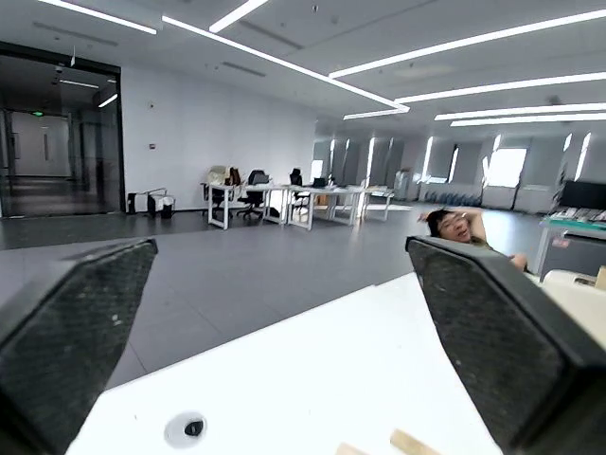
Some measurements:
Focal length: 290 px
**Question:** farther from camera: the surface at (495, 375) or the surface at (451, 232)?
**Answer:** The surface at (451, 232).

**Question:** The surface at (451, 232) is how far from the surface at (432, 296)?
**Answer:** ~157cm.

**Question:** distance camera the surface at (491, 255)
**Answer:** ~8cm.

